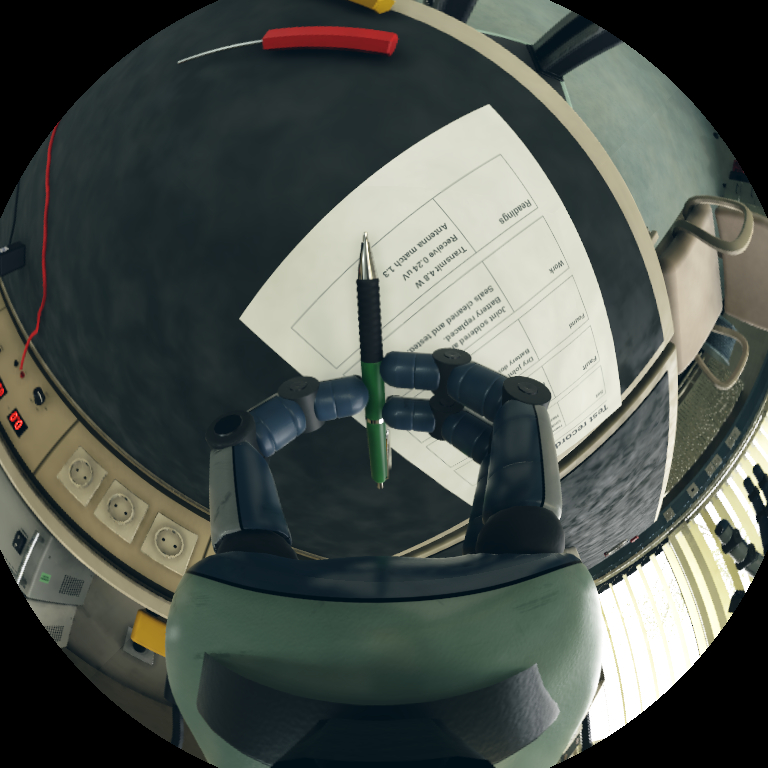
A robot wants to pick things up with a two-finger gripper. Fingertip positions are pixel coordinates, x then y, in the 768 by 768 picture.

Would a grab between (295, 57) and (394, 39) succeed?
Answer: No

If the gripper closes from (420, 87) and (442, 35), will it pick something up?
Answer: No

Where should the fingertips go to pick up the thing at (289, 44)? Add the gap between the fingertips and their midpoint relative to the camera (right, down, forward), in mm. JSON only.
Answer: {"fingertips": [[317, 72], [337, 20]], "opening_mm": 59, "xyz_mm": [-33, -201, 42]}

